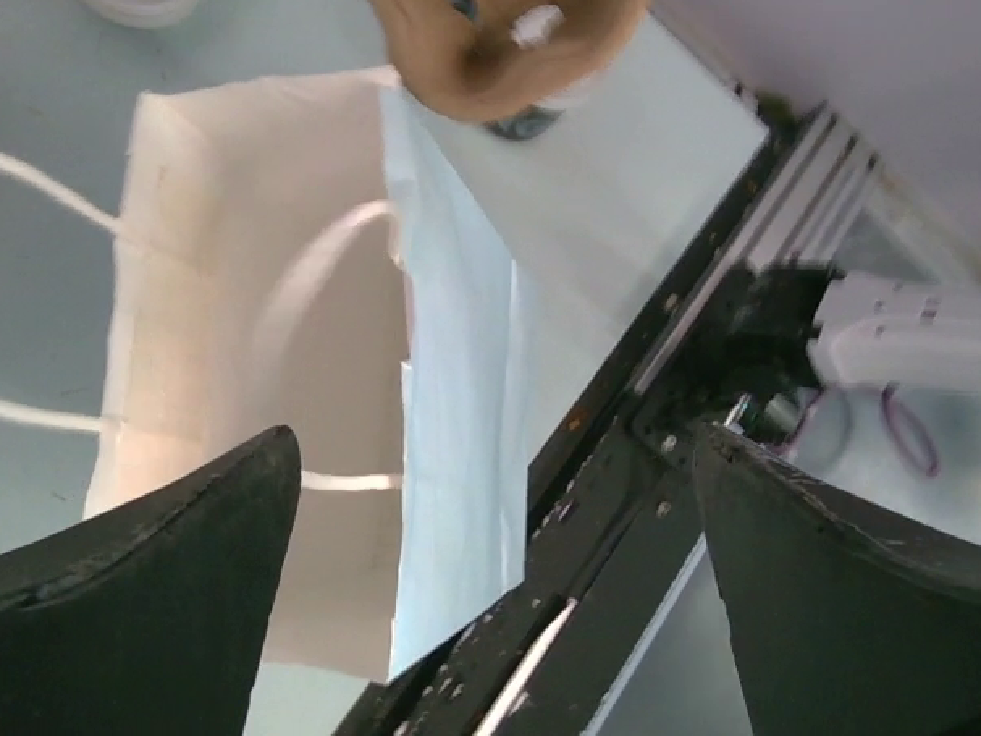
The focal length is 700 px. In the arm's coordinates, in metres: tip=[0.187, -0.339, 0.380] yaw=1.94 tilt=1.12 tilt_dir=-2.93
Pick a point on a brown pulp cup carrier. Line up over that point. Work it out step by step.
Brown pulp cup carrier: at (472, 75)
Where the gripper would land: (409, 467)
Offset right in the image ≈ 0.020 m
Offset up in the image ≈ 0.155 m
Image right, in the arm's axes = (cos(yaw), sin(yaw)) = (cos(1.94), sin(1.94)) = (-0.361, 0.933)
Image up, in the arm's axes = (-sin(yaw), cos(yaw)) = (-0.933, -0.361)
Move = offset right · image right + offset up · image up = 0.020 · (-0.361, 0.933) + 0.155 · (-0.933, -0.361) = (-0.152, -0.037) m
Target = tip + move = (0.187, -0.339) + (-0.152, -0.037) = (0.035, -0.376) m
Distance to move = √((-0.152)² + (-0.037)²) = 0.156 m
Lined up to begin with (within 0.02 m)? 0.156 ≥ 0.02, so no
